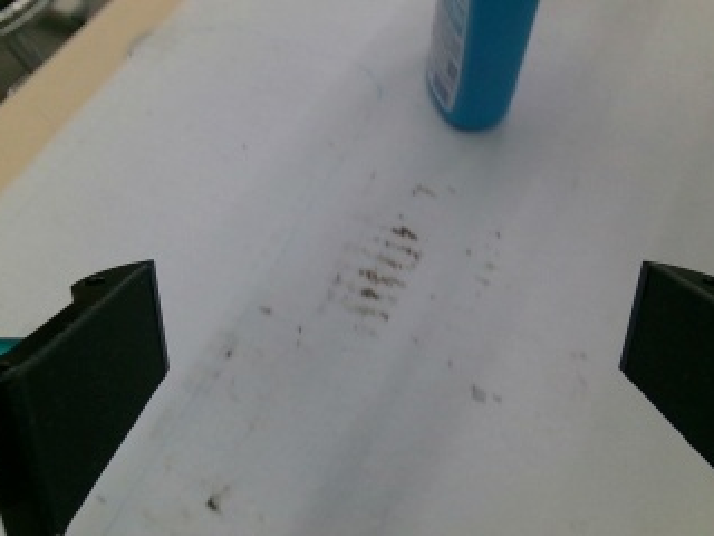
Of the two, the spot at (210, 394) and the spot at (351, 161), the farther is the spot at (351, 161).
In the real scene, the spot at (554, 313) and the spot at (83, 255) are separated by 29 centimeters, point to point.
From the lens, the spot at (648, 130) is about 32 centimeters away.
